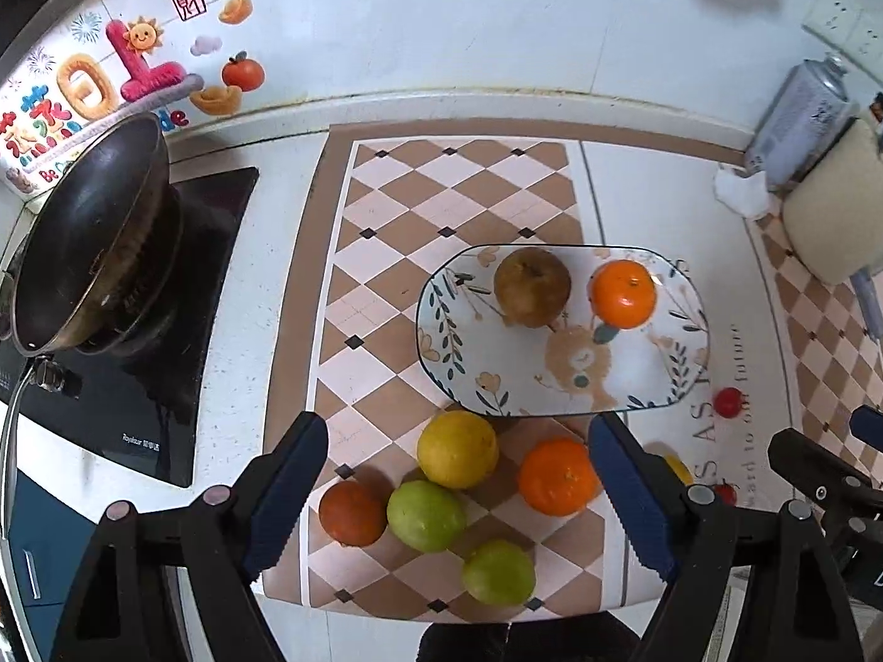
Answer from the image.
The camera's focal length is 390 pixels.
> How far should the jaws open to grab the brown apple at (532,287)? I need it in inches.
2.5 in or so.
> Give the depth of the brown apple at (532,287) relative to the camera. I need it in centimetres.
Close to 30.1 cm.
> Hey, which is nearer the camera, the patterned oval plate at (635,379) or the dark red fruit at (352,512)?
Closer: the dark red fruit
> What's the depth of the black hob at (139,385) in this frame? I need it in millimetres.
It's 332 mm away.
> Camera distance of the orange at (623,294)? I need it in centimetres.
The depth is 30.7 cm.
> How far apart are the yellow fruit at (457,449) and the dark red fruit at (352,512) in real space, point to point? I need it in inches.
Close to 3.7 in.
